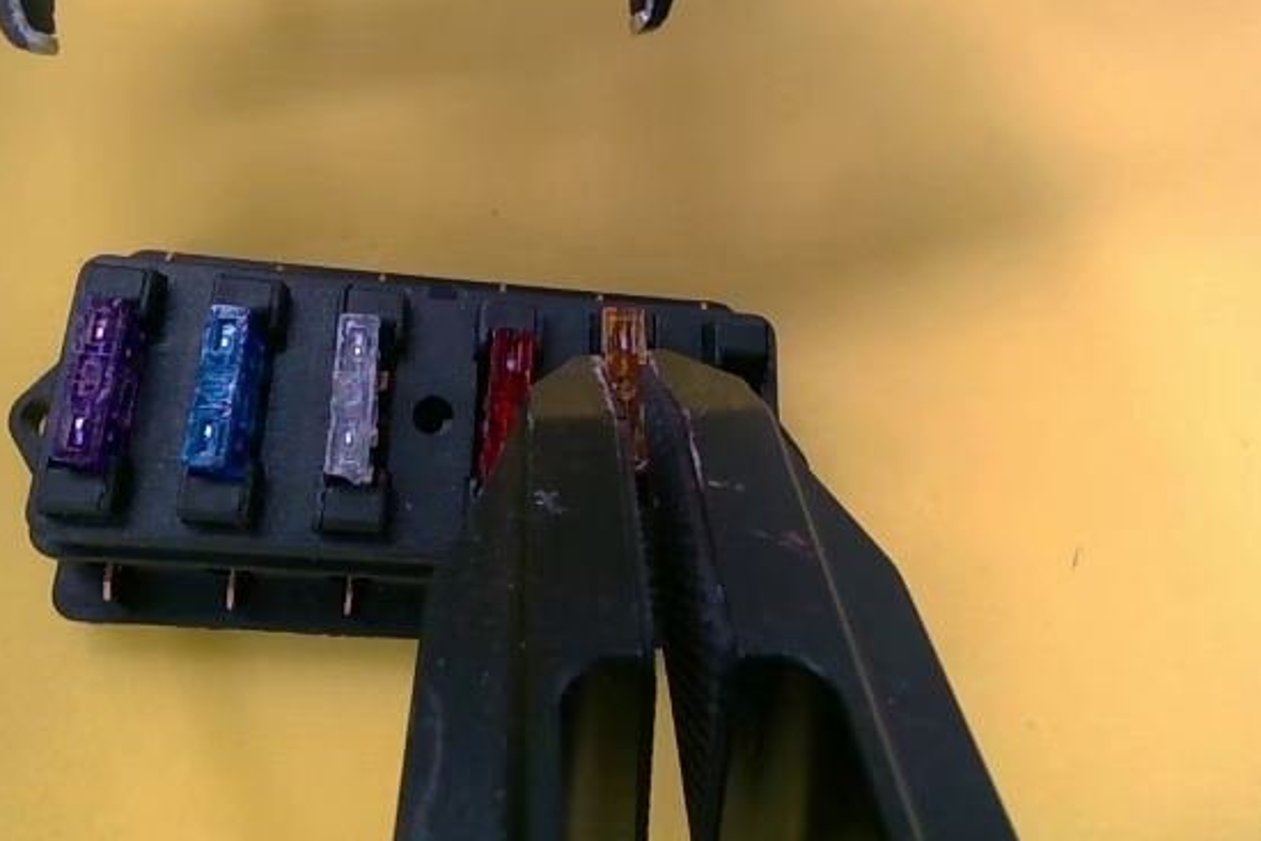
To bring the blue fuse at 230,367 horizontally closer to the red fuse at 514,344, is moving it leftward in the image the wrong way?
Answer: Yes.
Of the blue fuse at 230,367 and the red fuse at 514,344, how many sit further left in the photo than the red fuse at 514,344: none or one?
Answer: One.
